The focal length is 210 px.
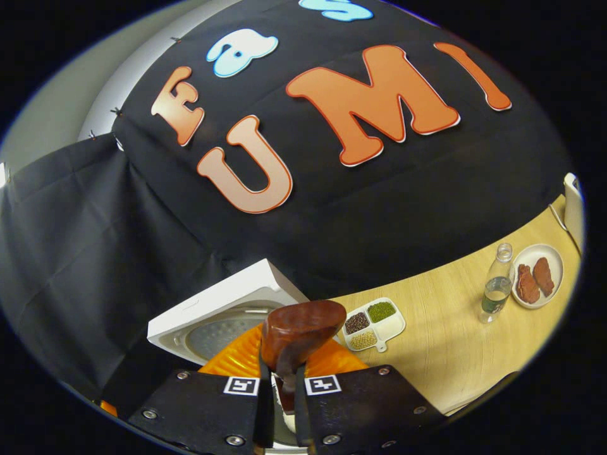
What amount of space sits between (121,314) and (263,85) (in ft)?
3.350

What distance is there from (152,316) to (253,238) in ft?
1.880

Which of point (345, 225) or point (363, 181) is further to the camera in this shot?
point (345, 225)

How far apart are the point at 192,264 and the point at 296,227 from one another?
56.2cm

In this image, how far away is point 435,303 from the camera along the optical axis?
1.356 feet

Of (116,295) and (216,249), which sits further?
(216,249)

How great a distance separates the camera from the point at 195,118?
0.504 m

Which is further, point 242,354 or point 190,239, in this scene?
point 190,239

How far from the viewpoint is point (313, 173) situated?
54.2cm

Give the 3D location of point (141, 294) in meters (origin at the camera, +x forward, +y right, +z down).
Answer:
(0.595, -0.655, 0.315)

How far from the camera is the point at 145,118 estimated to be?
527 millimetres

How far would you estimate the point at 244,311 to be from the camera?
17.7 cm

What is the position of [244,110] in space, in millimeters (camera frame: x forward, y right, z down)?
(463, -153, -376)

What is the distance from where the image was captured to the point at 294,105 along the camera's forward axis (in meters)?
0.432

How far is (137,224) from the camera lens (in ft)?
2.307

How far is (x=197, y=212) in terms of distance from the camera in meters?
0.751

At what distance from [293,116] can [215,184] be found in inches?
14.73

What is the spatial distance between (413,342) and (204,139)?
2.872ft

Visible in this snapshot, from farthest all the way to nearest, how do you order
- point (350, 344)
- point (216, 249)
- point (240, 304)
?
point (216, 249)
point (350, 344)
point (240, 304)

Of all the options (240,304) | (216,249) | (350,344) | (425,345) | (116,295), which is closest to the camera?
(240,304)

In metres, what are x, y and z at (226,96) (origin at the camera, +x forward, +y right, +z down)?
(0.443, -0.207, -0.439)

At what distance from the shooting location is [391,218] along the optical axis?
0.572 metres

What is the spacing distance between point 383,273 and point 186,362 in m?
0.871
